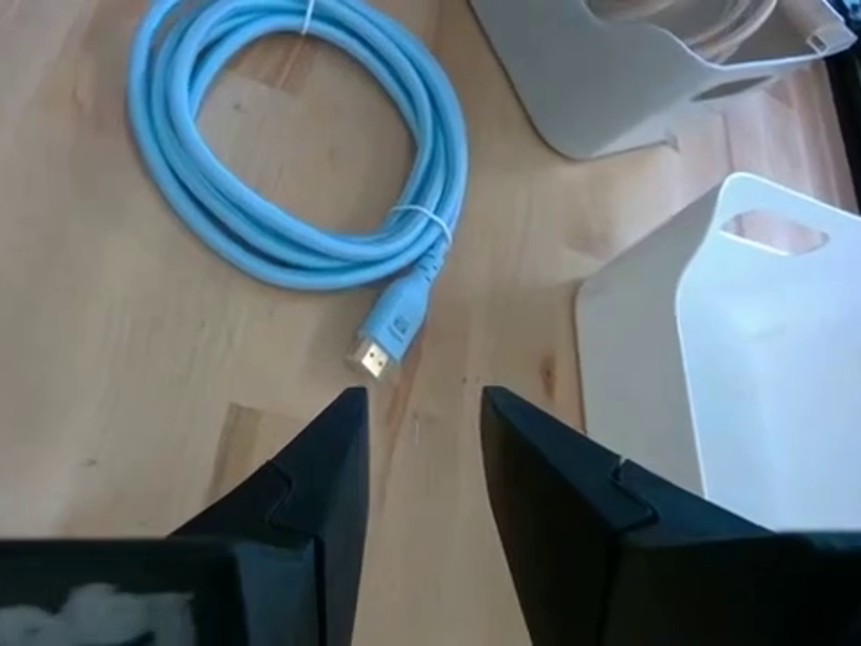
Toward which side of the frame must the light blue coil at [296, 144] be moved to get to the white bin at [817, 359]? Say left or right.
Right.
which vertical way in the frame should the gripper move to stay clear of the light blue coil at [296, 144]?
Down.
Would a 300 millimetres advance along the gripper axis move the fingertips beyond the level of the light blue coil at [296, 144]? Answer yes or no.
Yes.
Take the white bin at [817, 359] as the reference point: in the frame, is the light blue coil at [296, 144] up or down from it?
Up.
